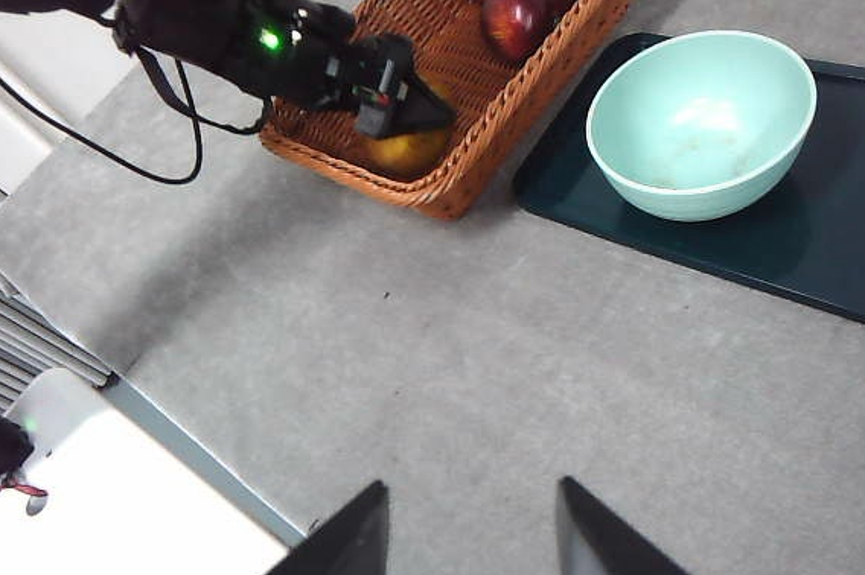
the mint-green bowl at pixel [702, 119] z distance from camera (metres) = 0.429
breadth of the mint-green bowl at pixel [702, 119] (metres) = 0.117
the dull brown-yellow fruit at pixel [407, 155] z distance from camera (metres) = 0.484
